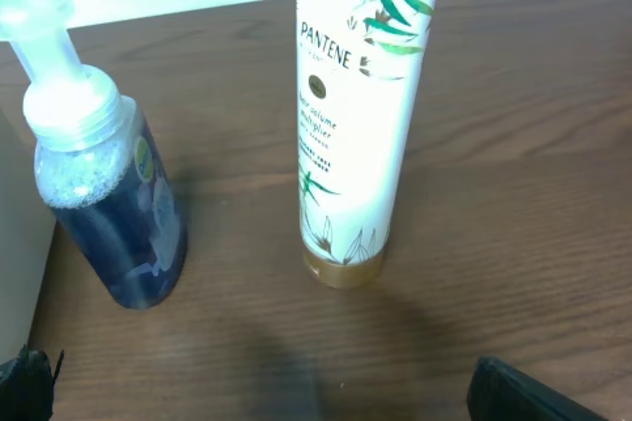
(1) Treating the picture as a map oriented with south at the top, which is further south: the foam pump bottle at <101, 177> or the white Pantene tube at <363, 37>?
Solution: the white Pantene tube
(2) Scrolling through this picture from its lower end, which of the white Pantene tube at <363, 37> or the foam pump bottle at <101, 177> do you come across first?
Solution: the foam pump bottle
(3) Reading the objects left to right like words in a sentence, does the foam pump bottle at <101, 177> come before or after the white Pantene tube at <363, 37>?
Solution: before
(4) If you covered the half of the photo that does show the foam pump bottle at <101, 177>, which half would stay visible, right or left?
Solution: right
